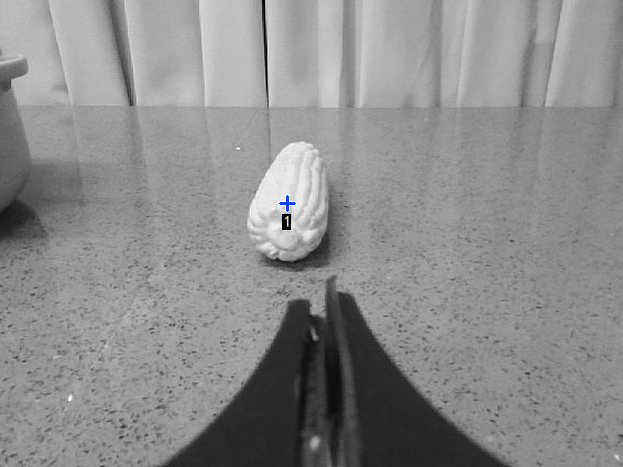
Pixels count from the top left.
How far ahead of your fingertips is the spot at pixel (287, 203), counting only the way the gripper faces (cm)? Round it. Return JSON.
{"estimate_cm": 21}
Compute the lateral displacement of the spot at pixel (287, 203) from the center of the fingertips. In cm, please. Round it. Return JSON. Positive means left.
{"left_cm": 2}
